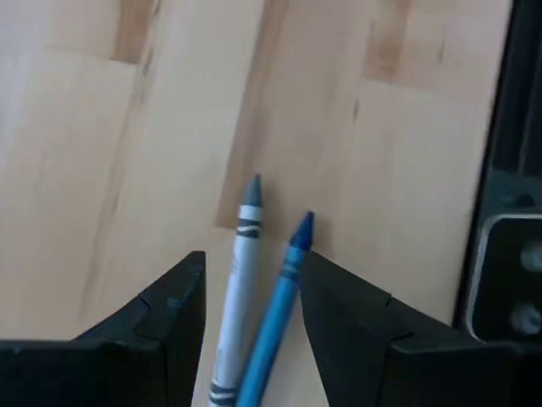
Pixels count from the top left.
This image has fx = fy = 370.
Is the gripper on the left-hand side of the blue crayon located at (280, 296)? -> Yes.
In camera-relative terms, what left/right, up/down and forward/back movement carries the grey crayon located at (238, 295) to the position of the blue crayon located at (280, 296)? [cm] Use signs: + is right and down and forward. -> (1.5, 0.0, -0.1)
